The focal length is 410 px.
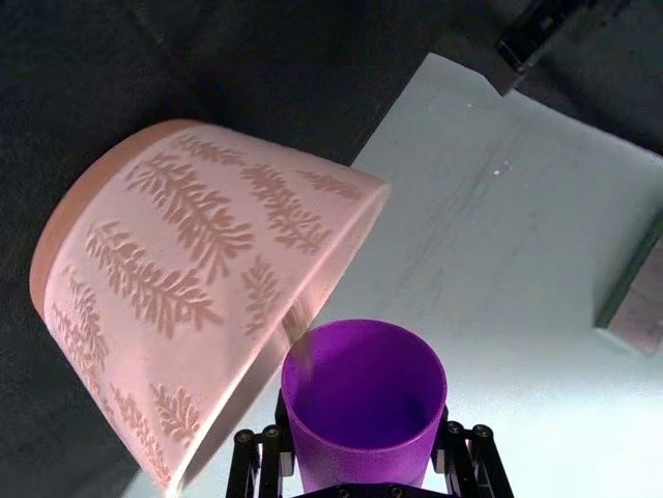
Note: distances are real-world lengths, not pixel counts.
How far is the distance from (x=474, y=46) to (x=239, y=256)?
71.5 centimetres

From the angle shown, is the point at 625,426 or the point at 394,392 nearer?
the point at 394,392

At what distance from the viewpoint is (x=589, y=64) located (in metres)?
0.653

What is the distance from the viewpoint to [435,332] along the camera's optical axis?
2.399 feet

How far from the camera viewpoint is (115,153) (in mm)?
125

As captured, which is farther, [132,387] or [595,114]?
[595,114]

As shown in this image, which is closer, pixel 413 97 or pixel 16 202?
pixel 16 202

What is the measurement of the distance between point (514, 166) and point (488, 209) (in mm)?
96

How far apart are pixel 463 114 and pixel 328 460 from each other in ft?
2.524

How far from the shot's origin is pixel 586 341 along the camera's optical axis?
721 mm

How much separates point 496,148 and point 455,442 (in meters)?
0.731

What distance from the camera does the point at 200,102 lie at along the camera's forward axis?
15.2 cm

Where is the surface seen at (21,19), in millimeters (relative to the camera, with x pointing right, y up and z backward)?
(-64, 48, -84)

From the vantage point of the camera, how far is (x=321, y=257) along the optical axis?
102mm

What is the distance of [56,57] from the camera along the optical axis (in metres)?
0.095

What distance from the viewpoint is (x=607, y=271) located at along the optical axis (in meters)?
0.734

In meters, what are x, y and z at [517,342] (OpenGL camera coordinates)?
(0.334, -0.166, -0.725)

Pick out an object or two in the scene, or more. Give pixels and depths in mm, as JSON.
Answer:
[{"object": "bowl", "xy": [197, 281], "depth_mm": 102}, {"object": "cup", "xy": [363, 398], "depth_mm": 163}]
